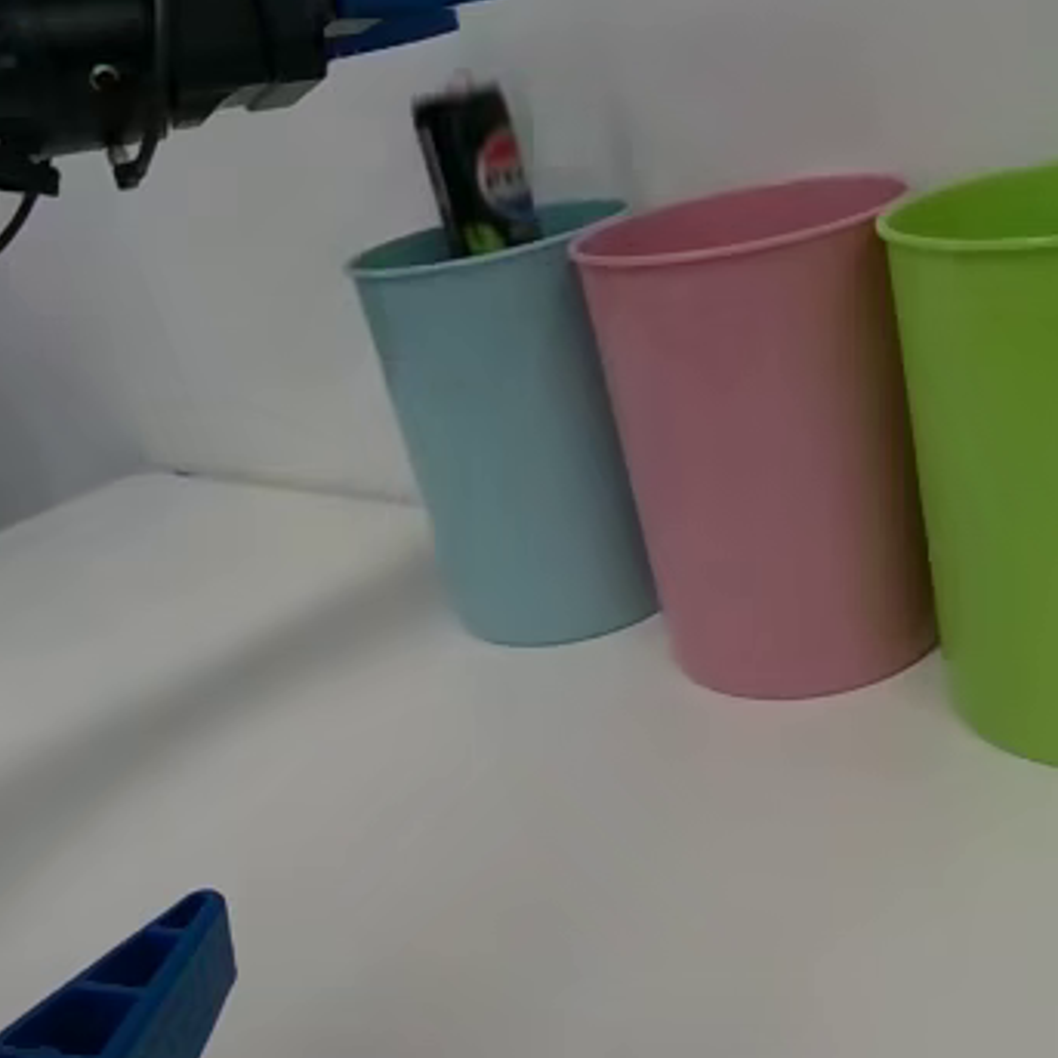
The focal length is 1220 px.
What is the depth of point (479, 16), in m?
0.665
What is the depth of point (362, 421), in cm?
89.7
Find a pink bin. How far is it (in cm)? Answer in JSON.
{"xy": [757, 387], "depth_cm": 49.4}
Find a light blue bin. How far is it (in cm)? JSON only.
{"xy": [498, 393], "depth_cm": 59.0}
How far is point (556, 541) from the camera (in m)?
0.636
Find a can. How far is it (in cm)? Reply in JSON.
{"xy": [473, 152], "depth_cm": 63.6}
